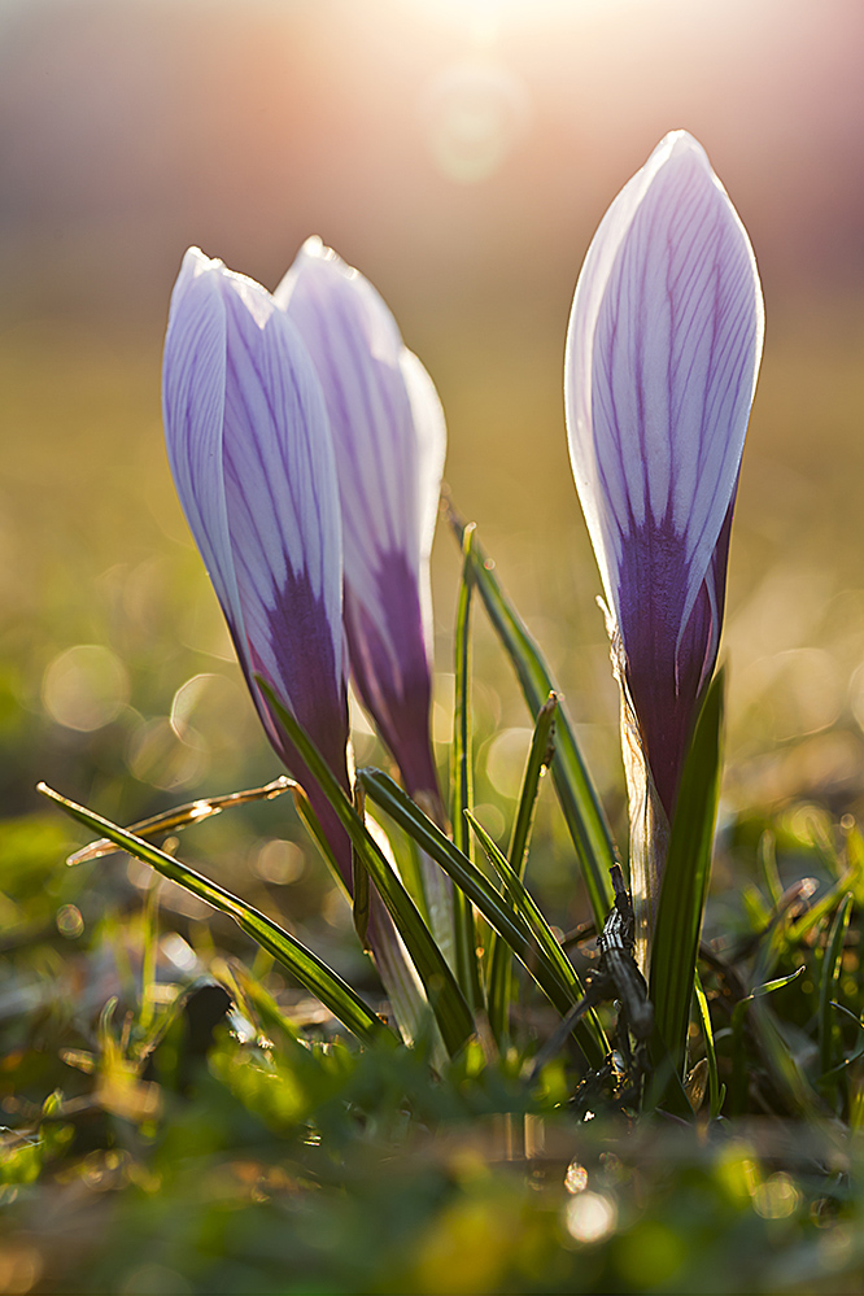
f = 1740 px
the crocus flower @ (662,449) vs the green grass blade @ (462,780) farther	green grass blade
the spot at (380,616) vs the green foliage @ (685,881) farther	spot at (380,616)
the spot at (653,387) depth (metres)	0.184
